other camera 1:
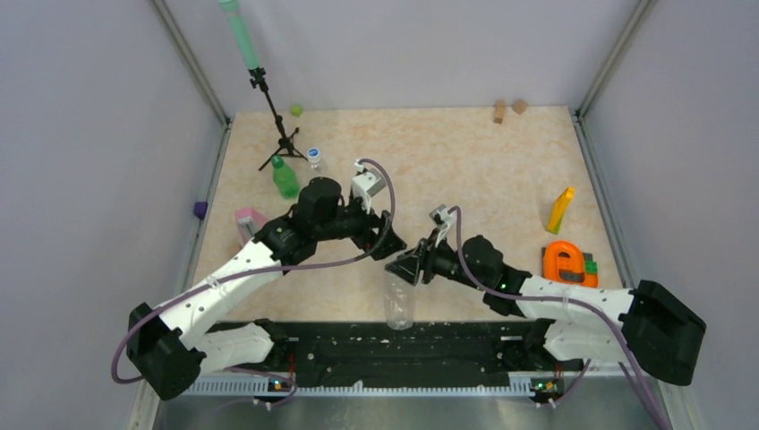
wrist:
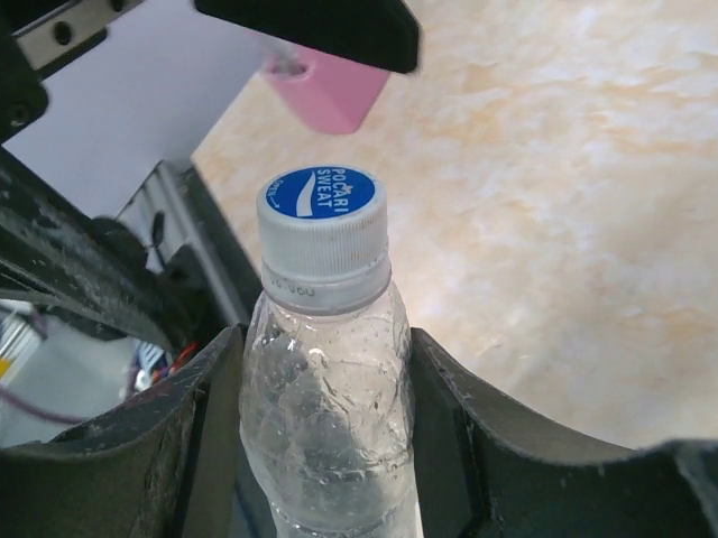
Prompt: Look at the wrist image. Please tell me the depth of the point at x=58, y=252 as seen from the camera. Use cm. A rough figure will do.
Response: around 7 cm

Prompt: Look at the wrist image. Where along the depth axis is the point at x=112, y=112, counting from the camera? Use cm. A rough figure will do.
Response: around 61 cm

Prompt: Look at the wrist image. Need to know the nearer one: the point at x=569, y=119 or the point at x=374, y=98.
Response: the point at x=569, y=119

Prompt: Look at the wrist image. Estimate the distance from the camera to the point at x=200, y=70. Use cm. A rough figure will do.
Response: around 63 cm

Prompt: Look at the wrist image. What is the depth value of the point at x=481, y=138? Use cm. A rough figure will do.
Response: around 35 cm

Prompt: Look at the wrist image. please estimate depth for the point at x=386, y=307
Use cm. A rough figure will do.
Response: around 12 cm

